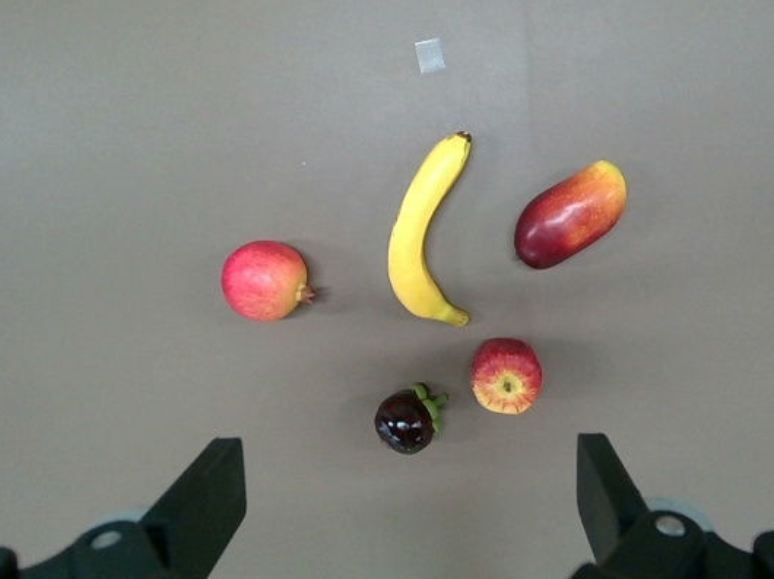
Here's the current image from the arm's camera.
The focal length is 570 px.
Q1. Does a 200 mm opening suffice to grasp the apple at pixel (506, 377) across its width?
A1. yep

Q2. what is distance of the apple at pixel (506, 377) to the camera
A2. ~0.516 m

